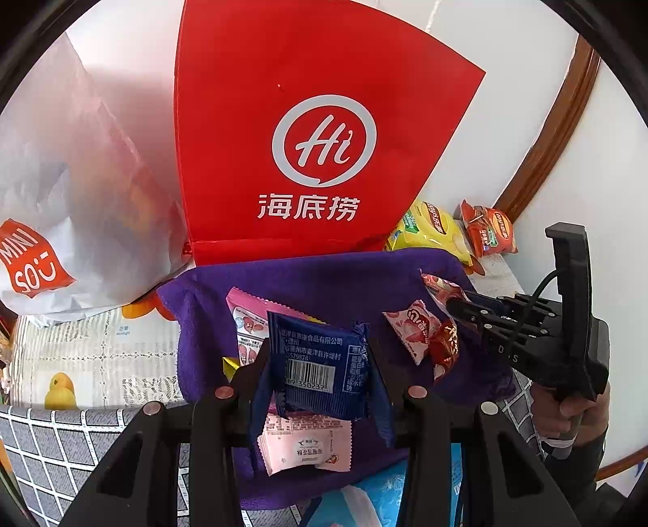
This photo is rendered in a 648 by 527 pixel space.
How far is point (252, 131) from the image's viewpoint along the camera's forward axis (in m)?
0.147

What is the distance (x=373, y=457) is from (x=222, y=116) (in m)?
0.274

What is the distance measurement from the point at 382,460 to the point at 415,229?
0.287 metres

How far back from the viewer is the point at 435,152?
7.60 inches

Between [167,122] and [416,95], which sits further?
[167,122]

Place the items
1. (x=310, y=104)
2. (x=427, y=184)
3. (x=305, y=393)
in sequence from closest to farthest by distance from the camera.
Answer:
(x=305, y=393), (x=310, y=104), (x=427, y=184)

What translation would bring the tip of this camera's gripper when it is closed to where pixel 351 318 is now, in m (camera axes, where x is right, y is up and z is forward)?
(0.034, -0.004, 0.130)

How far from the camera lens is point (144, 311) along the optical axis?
209mm

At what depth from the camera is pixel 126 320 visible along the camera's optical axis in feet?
0.646

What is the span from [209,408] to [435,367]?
0.243 meters

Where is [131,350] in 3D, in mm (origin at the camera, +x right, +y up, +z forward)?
(-179, -66, 181)

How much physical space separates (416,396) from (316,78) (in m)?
0.181

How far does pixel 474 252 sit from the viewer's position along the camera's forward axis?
0.435 metres

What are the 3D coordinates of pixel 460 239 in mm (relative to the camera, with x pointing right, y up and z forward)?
(242, 72, 375)

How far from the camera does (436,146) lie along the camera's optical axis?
18.7cm

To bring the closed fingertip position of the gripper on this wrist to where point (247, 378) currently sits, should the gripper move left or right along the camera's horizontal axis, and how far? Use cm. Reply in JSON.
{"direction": "left", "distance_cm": 2.6}

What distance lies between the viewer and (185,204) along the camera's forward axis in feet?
0.583

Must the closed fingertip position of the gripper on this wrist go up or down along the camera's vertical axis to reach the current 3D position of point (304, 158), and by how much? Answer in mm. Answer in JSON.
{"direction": "up", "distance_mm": 131}

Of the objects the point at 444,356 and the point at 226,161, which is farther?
the point at 444,356

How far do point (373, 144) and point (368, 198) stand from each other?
5.8 centimetres

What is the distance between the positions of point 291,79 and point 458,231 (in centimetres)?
37.3

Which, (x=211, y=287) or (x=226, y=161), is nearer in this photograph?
(x=226, y=161)

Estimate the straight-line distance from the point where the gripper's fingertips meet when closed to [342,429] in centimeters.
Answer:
9.6

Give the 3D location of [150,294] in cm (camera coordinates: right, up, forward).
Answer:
(-17.9, -1.4, 22.1)

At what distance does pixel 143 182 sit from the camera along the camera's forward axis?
16.4 centimetres

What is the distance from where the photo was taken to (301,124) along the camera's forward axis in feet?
0.499

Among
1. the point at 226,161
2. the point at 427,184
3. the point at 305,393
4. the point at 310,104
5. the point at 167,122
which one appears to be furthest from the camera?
the point at 427,184
